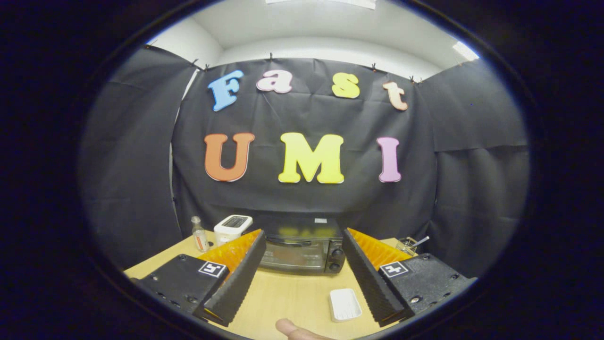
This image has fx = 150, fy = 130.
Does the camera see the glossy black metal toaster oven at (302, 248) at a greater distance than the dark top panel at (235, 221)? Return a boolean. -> false
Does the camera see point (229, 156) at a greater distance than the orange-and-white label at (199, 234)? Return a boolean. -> true
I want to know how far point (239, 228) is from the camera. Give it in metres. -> 0.517 m
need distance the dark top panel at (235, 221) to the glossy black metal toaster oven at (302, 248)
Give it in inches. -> 13.6 in
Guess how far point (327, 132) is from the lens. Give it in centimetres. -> 81.1 cm
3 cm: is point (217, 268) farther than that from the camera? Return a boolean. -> true
